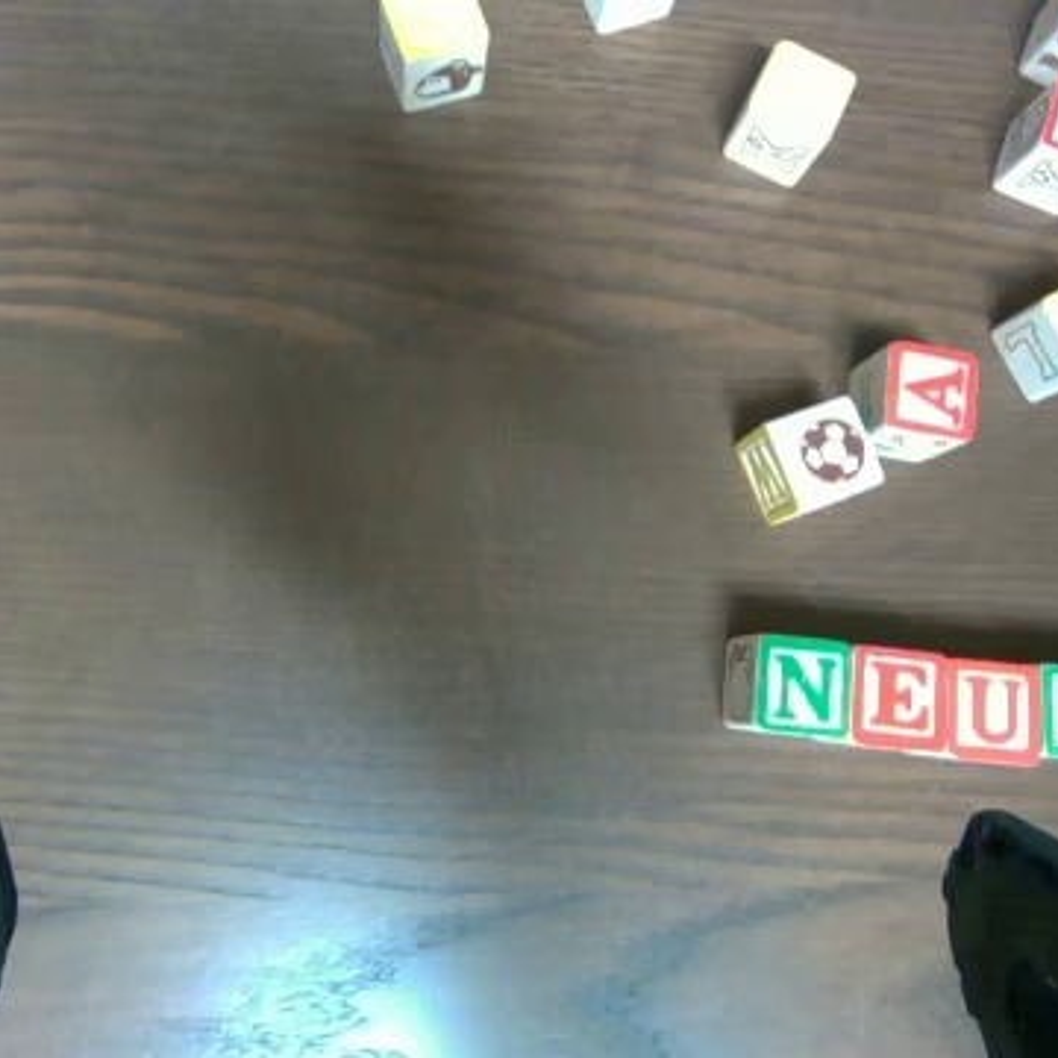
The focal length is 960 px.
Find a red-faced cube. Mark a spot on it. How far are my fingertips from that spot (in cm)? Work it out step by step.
Where the fingertips would meet: pixel (461, 868), depth ~ 9.5 cm
Red-faced cube: pixel (918, 380), depth ~ 30.6 cm
Ahead = object depth - fingertip depth = 30.6 - 9.5 = 21.1 cm
Right of the fingertips ~ 14.5 cm
Down from the fingertips ~ -8.2 cm
Straight-line distance = sqrt(ahead**2 + right**2 + down**2) = sqrt(21.1**2 + 14.5**2 + (-8.2)**2) = 26.9 cm
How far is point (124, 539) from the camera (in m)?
0.310
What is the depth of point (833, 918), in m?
0.305
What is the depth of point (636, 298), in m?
0.337
